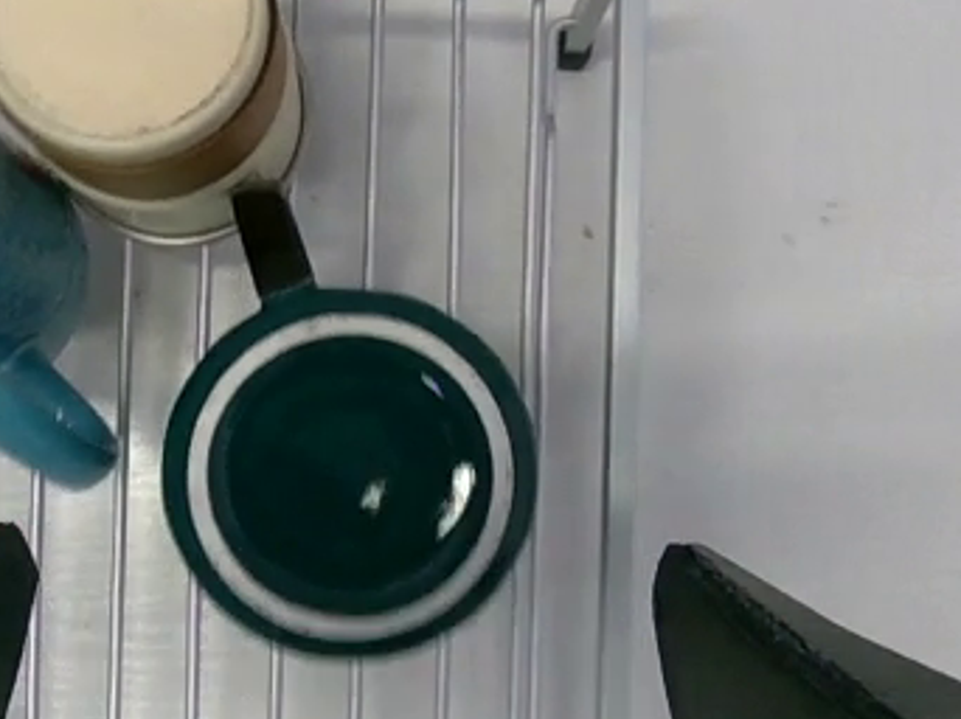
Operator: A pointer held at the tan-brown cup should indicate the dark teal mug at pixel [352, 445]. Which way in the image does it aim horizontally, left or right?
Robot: right
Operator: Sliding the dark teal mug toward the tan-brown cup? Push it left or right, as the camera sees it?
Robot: left
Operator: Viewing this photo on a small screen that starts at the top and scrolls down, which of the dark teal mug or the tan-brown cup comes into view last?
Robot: the dark teal mug
